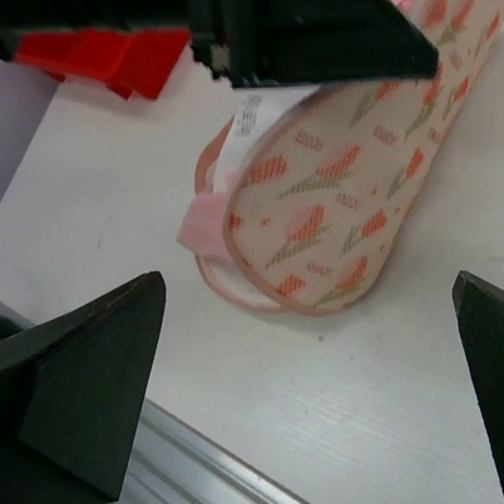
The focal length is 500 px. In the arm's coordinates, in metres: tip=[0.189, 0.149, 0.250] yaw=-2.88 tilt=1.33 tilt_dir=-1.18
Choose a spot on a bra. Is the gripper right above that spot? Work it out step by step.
Bra: pixel (202, 223)
Where the gripper would land: (475, 359)
Error right in the image ≈ -0.206 m
Error up in the image ≈ 0.123 m
Image right, in the arm's axes = (cos(yaw), sin(yaw)) = (cos(-2.88), sin(-2.88)) = (-0.966, -0.259)
Image up, in the arm's axes = (-sin(yaw), cos(yaw)) = (0.259, -0.966)
Move = error right × image right + error up × image up = -0.206 × (-0.966, -0.259) + 0.123 × (0.259, -0.966) = (0.231, -0.065) m
Goal = tip + move = (0.189, 0.149) + (0.231, -0.065) = (0.420, 0.084) m
Length of the move = √(0.231² + (-0.065)²) = 0.240 m
Lined up (within 0.02 m)? 0.240 ≥ 0.02, so no
